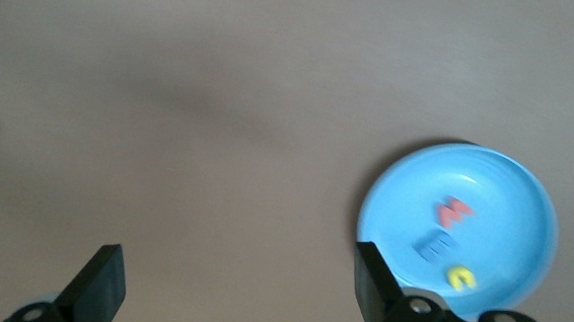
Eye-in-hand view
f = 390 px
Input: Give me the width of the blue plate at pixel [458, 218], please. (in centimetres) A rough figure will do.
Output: 20
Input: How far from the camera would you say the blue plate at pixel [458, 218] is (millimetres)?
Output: 422
